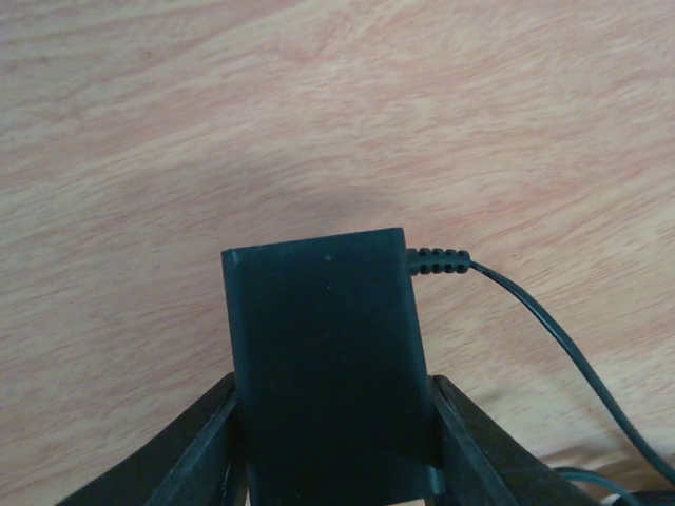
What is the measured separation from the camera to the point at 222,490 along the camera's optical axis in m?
0.079

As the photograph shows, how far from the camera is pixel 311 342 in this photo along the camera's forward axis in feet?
0.258

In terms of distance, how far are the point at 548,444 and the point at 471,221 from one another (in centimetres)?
6.2

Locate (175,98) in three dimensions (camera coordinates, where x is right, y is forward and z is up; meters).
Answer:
(-0.047, 0.122, 0.045)

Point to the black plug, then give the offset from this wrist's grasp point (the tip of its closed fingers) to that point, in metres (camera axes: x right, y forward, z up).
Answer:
[316, 316], offset (-0.004, -0.016, 0.021)

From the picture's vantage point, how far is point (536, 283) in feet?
0.372

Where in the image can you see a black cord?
(583, 364)

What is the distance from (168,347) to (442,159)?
9.3 centimetres

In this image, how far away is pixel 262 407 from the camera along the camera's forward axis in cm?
7.7

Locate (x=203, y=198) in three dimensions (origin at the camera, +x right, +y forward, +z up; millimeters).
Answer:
(-37, 117, 15)

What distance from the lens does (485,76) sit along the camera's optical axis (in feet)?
0.402

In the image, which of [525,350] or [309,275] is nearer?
[309,275]

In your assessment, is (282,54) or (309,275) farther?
(282,54)

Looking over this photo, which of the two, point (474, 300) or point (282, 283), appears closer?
point (282, 283)

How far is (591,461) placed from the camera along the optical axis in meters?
0.107

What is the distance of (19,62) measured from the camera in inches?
4.86

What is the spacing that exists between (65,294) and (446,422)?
10.4 cm

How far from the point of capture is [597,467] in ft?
0.349

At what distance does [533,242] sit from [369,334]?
6.3 centimetres

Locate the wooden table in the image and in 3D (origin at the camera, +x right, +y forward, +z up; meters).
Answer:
(158,159), at (-0.051, 0.119, 0.026)
